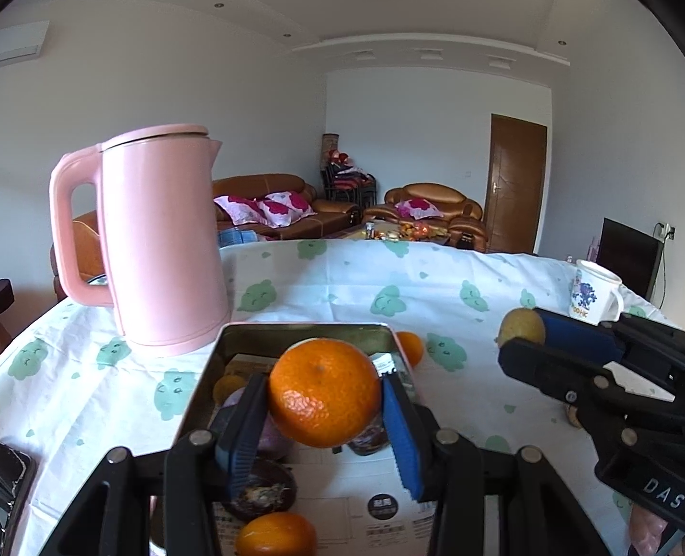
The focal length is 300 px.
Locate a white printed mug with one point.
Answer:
(594, 291)

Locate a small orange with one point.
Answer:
[410,347]

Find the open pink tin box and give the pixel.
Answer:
(199, 377)

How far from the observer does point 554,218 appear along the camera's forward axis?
3.20 meters

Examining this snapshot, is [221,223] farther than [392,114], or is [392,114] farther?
[392,114]

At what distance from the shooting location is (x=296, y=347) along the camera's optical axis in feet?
0.38

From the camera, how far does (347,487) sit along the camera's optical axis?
0.485 feet

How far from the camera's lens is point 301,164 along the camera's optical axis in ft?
13.29

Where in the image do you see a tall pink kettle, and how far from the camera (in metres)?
[160,239], 0.233 metres

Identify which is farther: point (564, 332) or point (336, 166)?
point (336, 166)

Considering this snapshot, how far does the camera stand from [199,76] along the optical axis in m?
2.16

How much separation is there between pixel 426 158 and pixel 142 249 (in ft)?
14.54

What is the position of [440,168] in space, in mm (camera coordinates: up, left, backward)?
(1644, -1459, -3980)

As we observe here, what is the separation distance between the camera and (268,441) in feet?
0.46

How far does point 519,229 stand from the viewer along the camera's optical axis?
3790mm

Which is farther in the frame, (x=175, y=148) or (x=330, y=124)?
(x=330, y=124)

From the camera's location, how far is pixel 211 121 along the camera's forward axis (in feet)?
8.12

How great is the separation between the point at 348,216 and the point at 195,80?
7.779 feet

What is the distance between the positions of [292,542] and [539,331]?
0.15m

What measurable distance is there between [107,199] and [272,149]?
365.6 centimetres

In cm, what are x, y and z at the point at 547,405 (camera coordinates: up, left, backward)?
(-11.7, -20.2, -21.3)

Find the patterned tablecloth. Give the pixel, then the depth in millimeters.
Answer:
(452, 286), 438 millimeters
